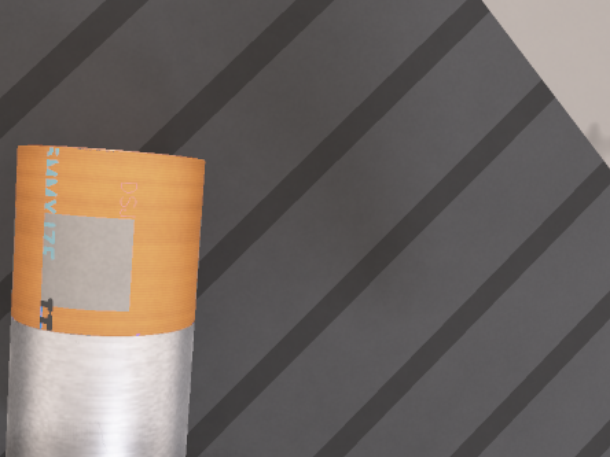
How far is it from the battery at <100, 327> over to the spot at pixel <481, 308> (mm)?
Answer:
approx. 93 mm
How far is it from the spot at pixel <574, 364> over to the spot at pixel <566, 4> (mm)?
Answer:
approx. 85 mm
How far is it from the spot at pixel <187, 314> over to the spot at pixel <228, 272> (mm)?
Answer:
approx. 28 mm
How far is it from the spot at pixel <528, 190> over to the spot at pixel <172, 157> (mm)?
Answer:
approx. 91 mm
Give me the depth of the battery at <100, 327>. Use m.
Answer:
approx. 0.111 m
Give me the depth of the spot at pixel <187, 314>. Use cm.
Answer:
approx. 12.3 cm
